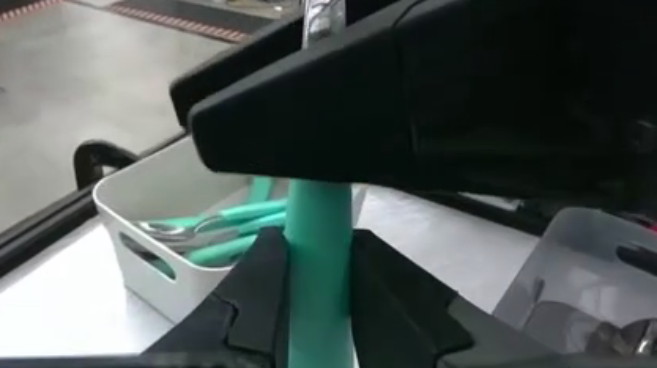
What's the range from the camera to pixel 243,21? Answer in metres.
Approximately 3.694 meters.
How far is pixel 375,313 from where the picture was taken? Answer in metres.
Its depth is about 0.083 meters.
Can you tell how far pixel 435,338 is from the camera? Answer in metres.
Maybe 0.065 meters.
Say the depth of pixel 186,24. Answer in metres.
Maybe 3.594 meters.
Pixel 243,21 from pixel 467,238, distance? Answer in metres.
Close to 3.543 meters.
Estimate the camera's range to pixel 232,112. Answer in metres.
Somewhere near 0.086 meters.
